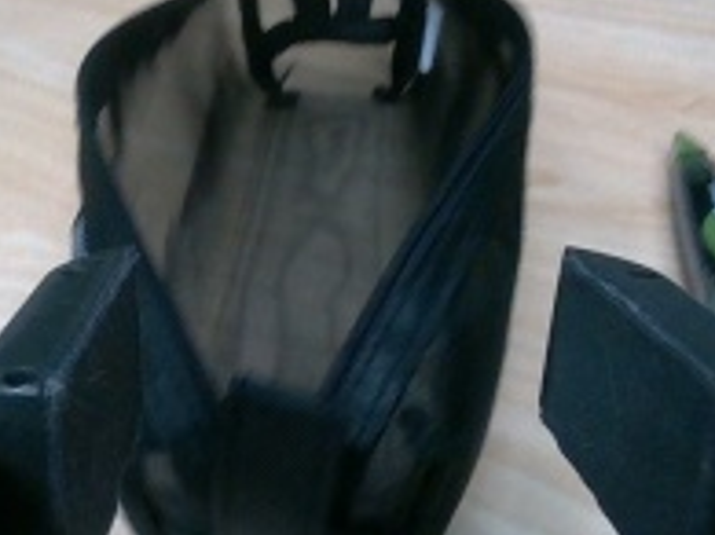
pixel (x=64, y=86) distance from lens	0.319 m
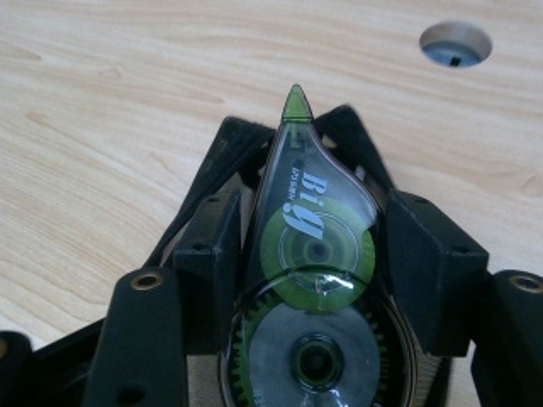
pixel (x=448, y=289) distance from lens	0.071 m
